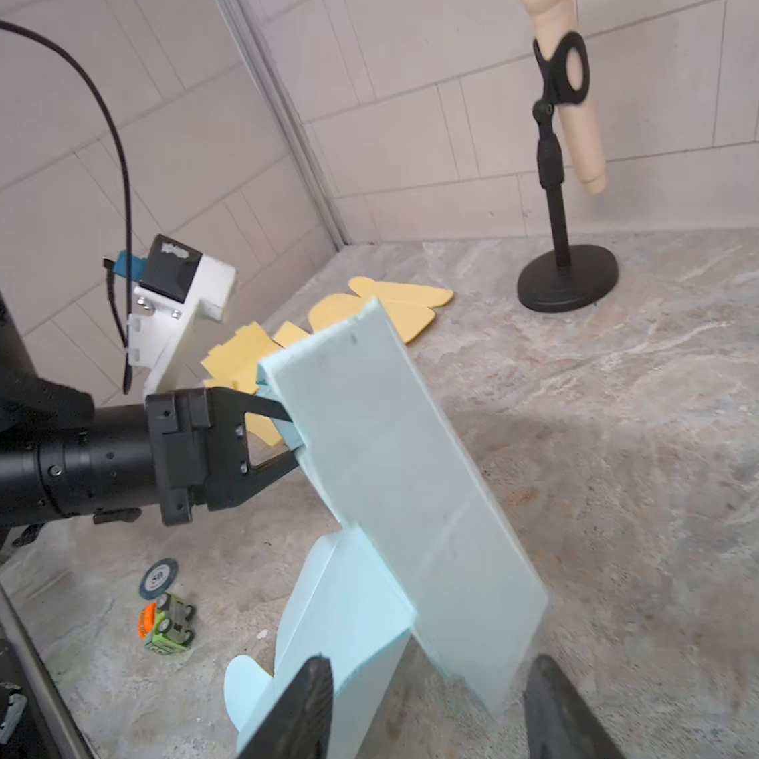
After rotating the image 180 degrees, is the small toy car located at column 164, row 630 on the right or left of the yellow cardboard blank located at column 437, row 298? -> Right.
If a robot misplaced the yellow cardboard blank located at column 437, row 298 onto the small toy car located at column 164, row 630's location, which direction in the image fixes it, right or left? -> Right.
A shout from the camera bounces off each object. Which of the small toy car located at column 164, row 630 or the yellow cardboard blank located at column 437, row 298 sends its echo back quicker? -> The small toy car.
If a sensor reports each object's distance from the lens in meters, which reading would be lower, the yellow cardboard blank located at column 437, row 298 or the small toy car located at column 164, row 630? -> The small toy car.
